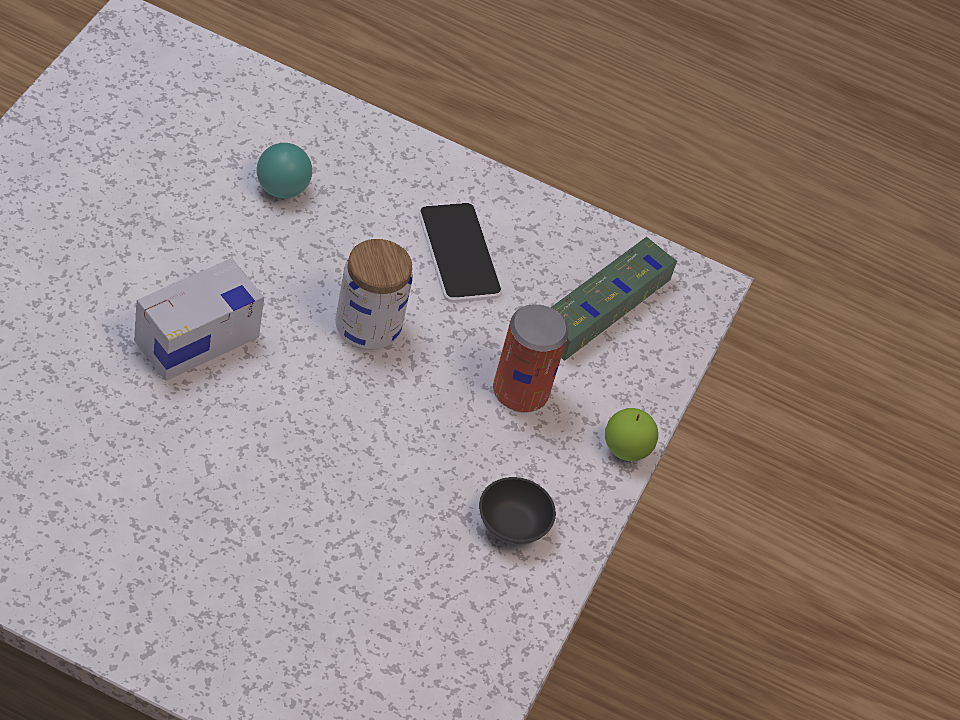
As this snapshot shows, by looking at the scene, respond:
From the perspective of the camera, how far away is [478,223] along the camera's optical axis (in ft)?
8.565

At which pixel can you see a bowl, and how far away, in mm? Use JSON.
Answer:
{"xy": [517, 510], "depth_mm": 2364}

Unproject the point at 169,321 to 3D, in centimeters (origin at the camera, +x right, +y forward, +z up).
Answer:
(-34.0, 235.8, 4.2)

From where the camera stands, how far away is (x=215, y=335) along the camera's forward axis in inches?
94.29

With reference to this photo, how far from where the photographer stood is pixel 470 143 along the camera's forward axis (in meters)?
3.696

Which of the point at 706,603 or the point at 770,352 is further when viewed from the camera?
the point at 770,352

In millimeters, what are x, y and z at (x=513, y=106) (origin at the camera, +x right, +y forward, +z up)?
(59, 3768, 443)

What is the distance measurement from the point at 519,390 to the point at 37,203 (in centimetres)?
61.4

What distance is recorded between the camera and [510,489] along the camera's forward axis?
2.366m

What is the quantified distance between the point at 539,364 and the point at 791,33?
1812mm

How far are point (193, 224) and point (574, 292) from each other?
45.7 cm

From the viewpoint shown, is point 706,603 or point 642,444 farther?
point 706,603

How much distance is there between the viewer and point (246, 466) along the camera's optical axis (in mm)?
2346

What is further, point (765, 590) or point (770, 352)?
point (770, 352)

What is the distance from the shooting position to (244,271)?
251.5 centimetres

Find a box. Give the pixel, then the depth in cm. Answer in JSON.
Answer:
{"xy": [198, 318], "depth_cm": 236.7}

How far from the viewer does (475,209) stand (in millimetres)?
2625

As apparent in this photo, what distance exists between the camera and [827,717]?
3104 millimetres

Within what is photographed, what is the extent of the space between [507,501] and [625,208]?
137.5cm
